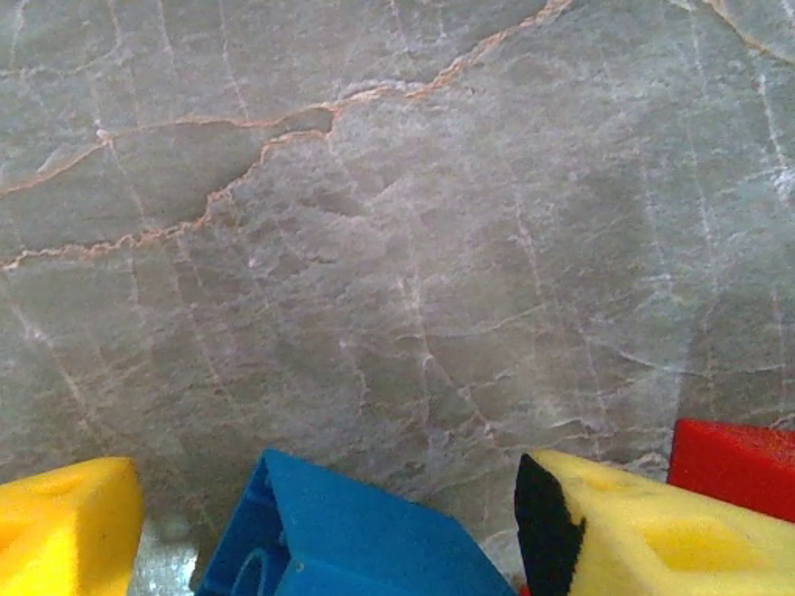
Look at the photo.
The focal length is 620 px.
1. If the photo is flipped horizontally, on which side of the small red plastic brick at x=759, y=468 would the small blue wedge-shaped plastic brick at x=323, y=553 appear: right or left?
right
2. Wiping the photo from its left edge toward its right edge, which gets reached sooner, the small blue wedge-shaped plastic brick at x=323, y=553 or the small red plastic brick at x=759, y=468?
the small blue wedge-shaped plastic brick
